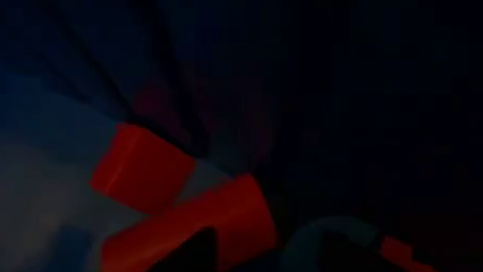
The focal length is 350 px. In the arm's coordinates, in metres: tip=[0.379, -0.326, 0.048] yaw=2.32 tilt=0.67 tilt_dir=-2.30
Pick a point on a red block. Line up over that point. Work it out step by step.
Red block: pixel (145, 168)
Going straight down, the gripper lands at: (264, 251)
Error right in the image: about -0.048 m
Error up in the image: about 0.035 m
Image right, in the arm's axes = (cos(yaw), sin(yaw)) = (cos(2.32), sin(2.32)) = (-0.681, 0.732)
Image up, in the arm's axes = (-sin(yaw), cos(yaw)) = (-0.732, -0.681)
Move = error right * image right + error up * image up = -0.048 * (-0.681, 0.732) + 0.035 * (-0.732, -0.681) = (0.007, -0.059) m
Goal = tip + move = (0.379, -0.326) + (0.007, -0.059) = (0.386, -0.385) m
Length of the move = sqrt(0.007^2 + (-0.059)^2) = 0.059 m
Already lined up (within 0.02 m)? 0.059 >= 0.02, so no
